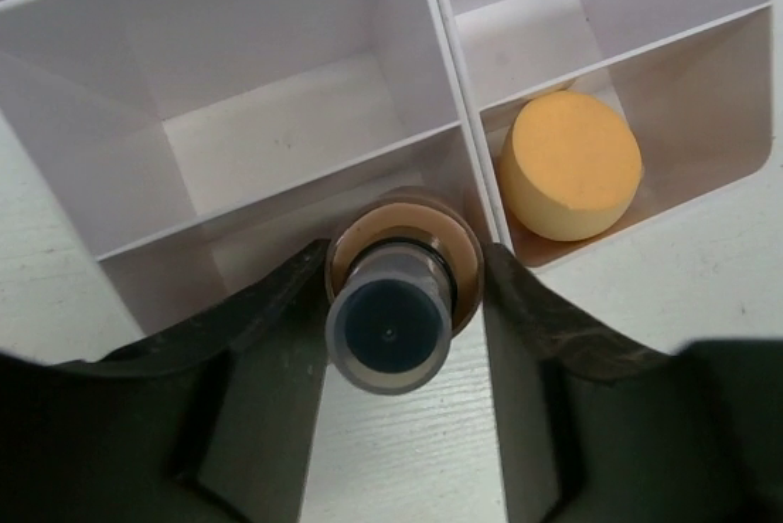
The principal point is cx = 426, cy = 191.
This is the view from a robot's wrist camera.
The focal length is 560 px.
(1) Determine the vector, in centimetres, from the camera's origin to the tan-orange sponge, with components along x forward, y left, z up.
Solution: (15.3, -3.9, 0.7)
